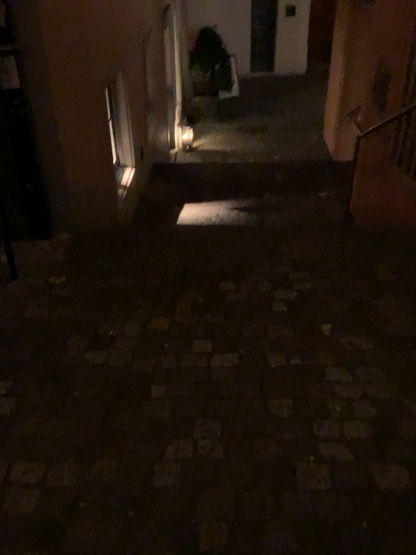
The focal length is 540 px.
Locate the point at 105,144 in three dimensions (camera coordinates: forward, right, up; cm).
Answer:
(382, -72, 94)

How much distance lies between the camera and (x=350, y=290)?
257 cm

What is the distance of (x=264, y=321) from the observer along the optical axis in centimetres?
234

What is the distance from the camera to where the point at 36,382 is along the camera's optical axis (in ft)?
6.42

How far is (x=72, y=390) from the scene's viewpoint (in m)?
1.93

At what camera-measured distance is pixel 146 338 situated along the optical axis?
7.31ft

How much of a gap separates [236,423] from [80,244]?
1759 millimetres

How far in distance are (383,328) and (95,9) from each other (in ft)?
9.78

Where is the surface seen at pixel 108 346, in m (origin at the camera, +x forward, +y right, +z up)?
(2.18, -0.40, -0.28)

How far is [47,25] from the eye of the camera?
9.01 ft

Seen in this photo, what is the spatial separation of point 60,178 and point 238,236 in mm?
1071

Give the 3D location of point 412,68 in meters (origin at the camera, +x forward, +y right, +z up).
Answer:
(3.52, 1.33, 1.36)

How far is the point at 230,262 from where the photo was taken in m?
2.87

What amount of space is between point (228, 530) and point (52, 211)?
7.25ft

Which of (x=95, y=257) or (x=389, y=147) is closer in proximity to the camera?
(x=95, y=257)

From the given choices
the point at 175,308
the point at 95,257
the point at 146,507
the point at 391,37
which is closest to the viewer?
the point at 146,507

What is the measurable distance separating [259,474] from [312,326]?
0.87 m

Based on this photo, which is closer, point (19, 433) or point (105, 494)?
point (105, 494)

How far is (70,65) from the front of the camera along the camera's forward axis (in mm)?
3025

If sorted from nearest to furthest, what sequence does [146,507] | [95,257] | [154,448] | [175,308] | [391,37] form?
1. [146,507]
2. [154,448]
3. [175,308]
4. [95,257]
5. [391,37]

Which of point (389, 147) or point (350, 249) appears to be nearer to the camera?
point (350, 249)

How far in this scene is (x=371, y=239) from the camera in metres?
3.14

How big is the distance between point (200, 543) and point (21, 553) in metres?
0.45
